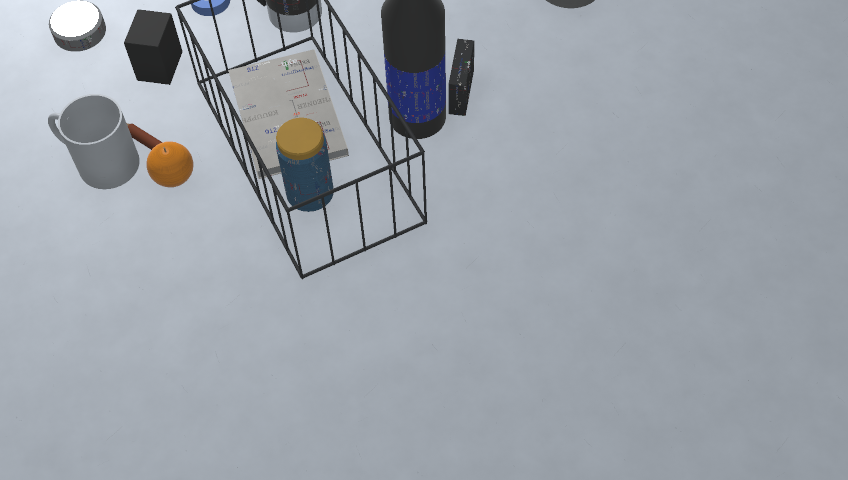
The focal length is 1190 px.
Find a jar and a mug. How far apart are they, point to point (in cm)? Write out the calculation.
Jar: pixel (304, 162), depth ~ 163.3 cm
Mug: pixel (93, 125), depth ~ 177.6 cm
Offset across the image ~ 33.6 cm
Depth offset = 177.6 - 163.3 = 14.3 cm
Straight-line distance = sqrt(offset across the image**2 + depth offset**2) = sqrt(33.6**2 + 14.3**2) = 36.5 cm
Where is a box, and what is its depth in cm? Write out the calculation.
Location: (461, 77)
Opposite edges: (454, 114), (467, 40)
Size in the image = sqrt((467 - 454)**2 + (114 - 40)**2) = 75 px
Actual size ~ 11.3 cm
Distance = focal length * actual size / size in the image = 1190 * 11.3 / 75 = 179.3 cm
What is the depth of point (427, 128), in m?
1.788
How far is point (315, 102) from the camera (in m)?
1.823
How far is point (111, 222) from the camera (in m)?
1.738
